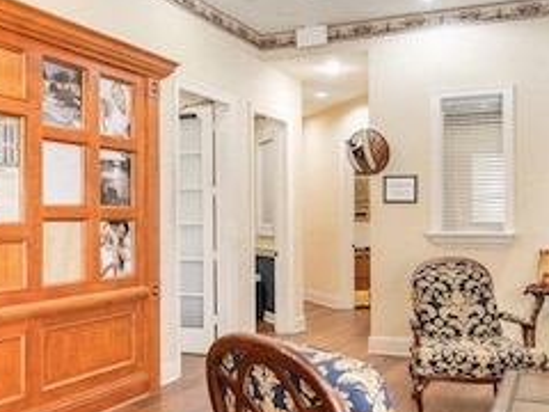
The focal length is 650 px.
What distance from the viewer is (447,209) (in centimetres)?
610

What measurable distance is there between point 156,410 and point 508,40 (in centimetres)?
431

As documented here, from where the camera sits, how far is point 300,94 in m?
8.20

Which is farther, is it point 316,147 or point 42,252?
point 316,147

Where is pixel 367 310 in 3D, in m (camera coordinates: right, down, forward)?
(1.33, 1.53, 9.39)

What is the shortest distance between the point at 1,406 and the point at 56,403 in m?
0.43

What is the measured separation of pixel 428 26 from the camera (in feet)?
20.2

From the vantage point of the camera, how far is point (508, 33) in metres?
5.88

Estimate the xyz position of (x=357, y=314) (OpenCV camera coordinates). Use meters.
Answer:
(1.13, 1.51, 8.88)

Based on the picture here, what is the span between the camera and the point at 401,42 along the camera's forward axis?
628 cm

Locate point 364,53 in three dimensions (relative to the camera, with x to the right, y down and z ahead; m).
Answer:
(0.91, -1.53, 6.74)

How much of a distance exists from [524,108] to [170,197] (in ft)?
10.4

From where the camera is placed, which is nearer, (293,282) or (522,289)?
(522,289)

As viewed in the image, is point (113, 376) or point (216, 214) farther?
point (216, 214)

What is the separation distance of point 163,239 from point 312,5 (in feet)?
8.18

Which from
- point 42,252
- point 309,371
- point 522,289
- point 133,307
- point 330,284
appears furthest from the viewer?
point 330,284

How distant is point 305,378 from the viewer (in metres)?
1.47

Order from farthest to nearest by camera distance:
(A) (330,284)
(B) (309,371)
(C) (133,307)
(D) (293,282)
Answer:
(A) (330,284) → (D) (293,282) → (C) (133,307) → (B) (309,371)

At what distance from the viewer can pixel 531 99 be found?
227 inches

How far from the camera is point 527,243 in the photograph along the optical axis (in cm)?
577

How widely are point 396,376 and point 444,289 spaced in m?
1.00

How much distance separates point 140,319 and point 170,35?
7.49 ft

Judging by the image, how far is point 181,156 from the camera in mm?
6417
